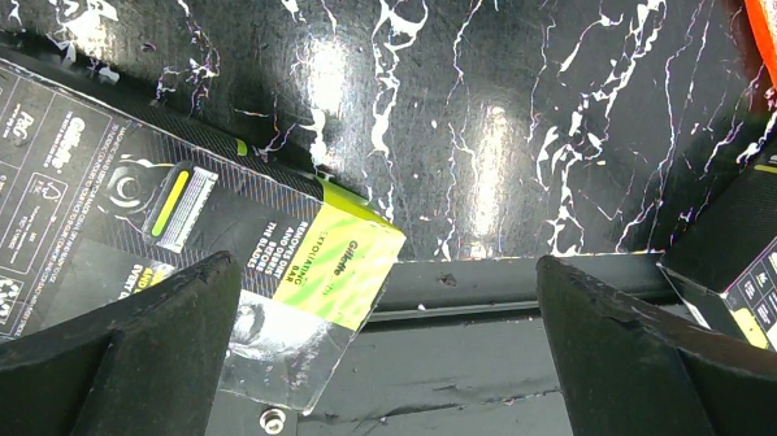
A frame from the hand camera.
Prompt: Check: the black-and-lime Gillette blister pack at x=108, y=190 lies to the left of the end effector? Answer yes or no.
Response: Yes

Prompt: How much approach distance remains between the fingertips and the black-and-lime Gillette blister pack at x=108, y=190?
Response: 3.9 cm

